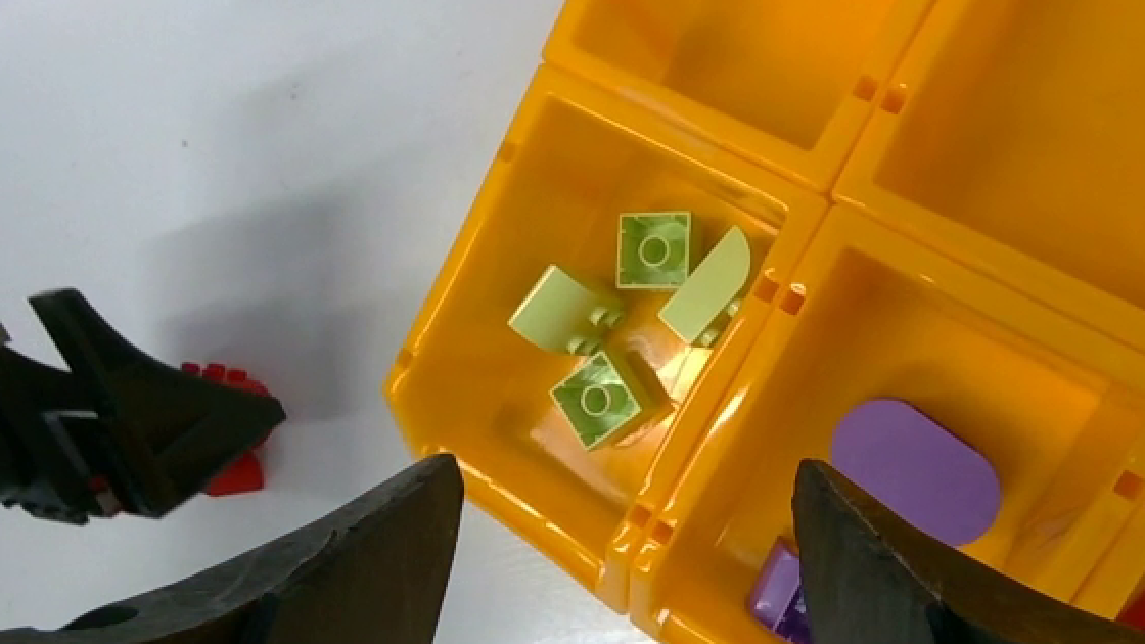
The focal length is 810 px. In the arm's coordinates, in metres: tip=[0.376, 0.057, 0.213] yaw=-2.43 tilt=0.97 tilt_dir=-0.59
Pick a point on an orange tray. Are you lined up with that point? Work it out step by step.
Orange tray: pixel (800, 117)
Going straight down, the gripper lands at: (816, 443)
Error right in the picture: about -0.005 m
Error up in the picture: about 0.135 m
Picture right, in the arm's axes = (cos(yaw), sin(yaw)) = (cos(-2.43), sin(-2.43)) = (-0.757, -0.653)
Picture up, in the arm's axes = (-sin(yaw), cos(yaw)) = (0.653, -0.757)
Move = error right * picture right + error up * picture up = -0.005 * (-0.757, -0.653) + 0.135 * (0.653, -0.757) = (0.092, -0.099) m
New position = tip + move = (0.376, 0.057) + (0.092, -0.099) = (0.468, -0.042) m
Length of the move = sqrt(0.092^2 + (-0.099)^2) = 0.135 m
Lined up (within 0.02 m)? 0.135 >= 0.02, so no
